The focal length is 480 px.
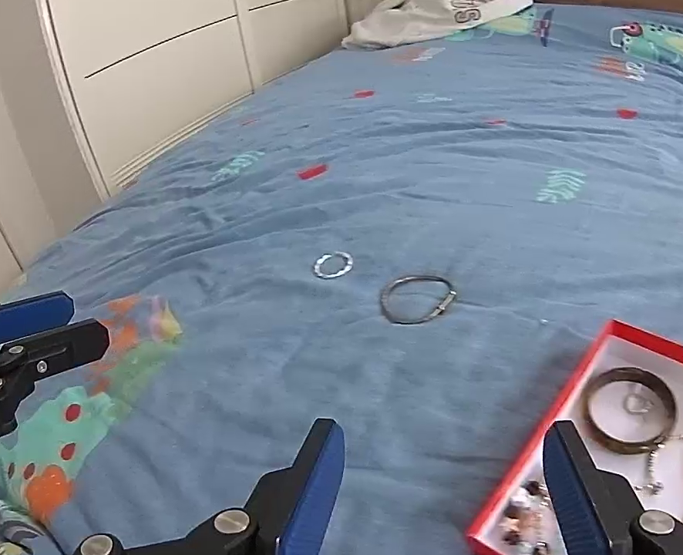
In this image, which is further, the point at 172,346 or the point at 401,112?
the point at 401,112

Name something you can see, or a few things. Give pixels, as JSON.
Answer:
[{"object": "thin metal bangle", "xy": [418, 297]}, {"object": "small silver bracelet", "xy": [331, 266]}, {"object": "dark bangle", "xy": [631, 408]}]

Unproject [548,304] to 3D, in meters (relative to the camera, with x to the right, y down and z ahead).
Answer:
(0.182, 0.023, 0.392)

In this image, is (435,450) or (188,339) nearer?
(435,450)

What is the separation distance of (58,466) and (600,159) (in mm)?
773

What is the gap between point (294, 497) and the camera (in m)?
0.087

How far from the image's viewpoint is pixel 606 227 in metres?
0.468

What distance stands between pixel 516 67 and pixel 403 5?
2.266ft

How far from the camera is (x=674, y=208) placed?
47.2 cm

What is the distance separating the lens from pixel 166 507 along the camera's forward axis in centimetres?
33.3

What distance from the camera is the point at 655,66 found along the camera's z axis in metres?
0.946

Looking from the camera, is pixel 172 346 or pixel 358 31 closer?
pixel 172 346

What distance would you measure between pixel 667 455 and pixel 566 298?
0.573 ft

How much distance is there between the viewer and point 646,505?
0.236 metres

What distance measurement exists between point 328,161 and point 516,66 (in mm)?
607

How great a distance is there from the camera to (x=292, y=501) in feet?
0.281

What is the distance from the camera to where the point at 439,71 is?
41.48 inches

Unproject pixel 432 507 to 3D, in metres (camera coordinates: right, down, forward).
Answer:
(0.054, 0.150, 0.281)
